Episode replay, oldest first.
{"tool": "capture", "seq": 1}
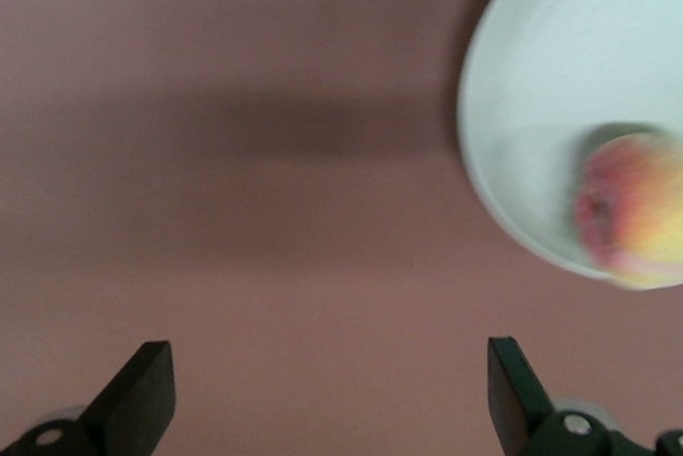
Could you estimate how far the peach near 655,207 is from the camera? about 25.7 centimetres
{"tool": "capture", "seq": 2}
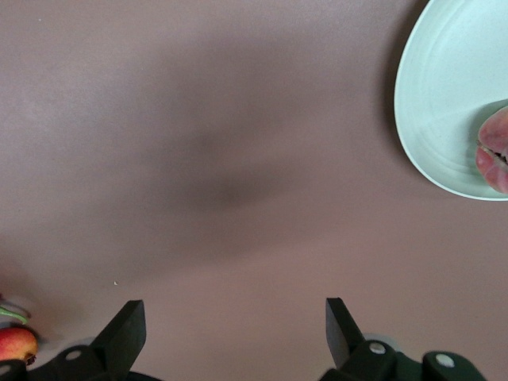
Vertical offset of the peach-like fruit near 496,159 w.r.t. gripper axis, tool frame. up: 7.6 centimetres
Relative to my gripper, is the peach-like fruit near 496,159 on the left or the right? right
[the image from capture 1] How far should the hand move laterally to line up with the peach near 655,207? right: 15.2 centimetres
